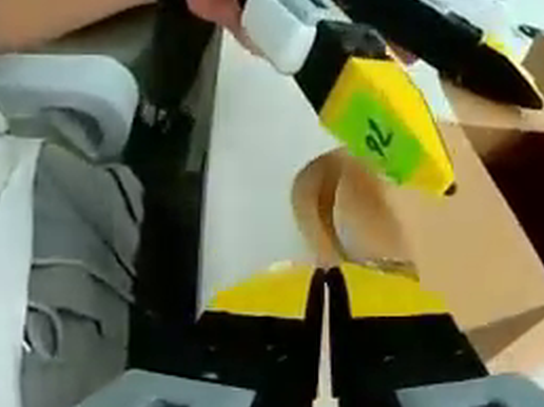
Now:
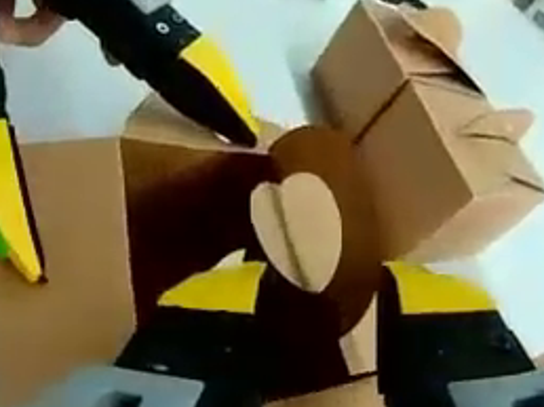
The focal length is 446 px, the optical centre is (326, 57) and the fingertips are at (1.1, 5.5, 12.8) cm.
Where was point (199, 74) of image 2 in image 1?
[500, 56]
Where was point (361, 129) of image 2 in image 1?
out of view
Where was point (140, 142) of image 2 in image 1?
[463, 125]
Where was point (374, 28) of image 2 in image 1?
out of view
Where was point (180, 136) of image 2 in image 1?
[486, 117]
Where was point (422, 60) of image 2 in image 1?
out of view
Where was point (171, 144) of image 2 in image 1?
[482, 125]
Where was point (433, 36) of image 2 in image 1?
out of view
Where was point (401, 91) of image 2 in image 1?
out of view
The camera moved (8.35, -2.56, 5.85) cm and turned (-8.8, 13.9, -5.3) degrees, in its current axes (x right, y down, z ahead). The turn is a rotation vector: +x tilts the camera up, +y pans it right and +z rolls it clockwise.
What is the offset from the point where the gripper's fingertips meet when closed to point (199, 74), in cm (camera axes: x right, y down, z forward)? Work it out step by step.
Same point in image 1: (500, 56)
Lens distortion: small
Corrected for the turn = (500, 56) rotated by (8.8, -13.9, 5.3) degrees = (388, -1)
Parallax in x = 388 - 199 = 189 px
Pixels from centre = 388 - 326 = 62 px
Depth = (focal length * move right - pixels from centre * move ahead) / parallax = (446 * 8.35 - 62 * 5.85) / 189 = (3724.1 - 362.7) / 189 = 3361.4 / 189 = 17.8 cm
Right of the camera = (x - centre x) * depth / focal length = (199 - 326) * 17.8 / 446 = -5.1 cm
Down from the camera = (y - centre y) * depth / focal length = (74 - 57) * 17.8 / 446 = 0.7 cm
Offset = (right, down, depth) - fingertips = (-5.1, 0.7, 17.8) - (1.1, 5.5, 12.8) = (-6.2, -4.8, 5.0) cm
Between the fingers? no
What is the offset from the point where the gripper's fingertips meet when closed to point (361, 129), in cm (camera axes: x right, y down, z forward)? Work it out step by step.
Same point in image 1: out of view, so can't triangulate
Depth by eye: about 31.9 cm
Right of the camera = (x - centre x) * depth / focal length = (361 - 326) * 31.9 / 446 = 2.5 cm
Down from the camera = (y - centre y) * depth / focal length = (129 - 57) * 31.9 / 446 = 5.1 cm
Offset = (right, down, depth) - fingertips = (2.5, 5.1, 31.9) - (1.1, 5.5, 12.8) = (1.4, -0.4, 19.1) cm
Between the fingers? no
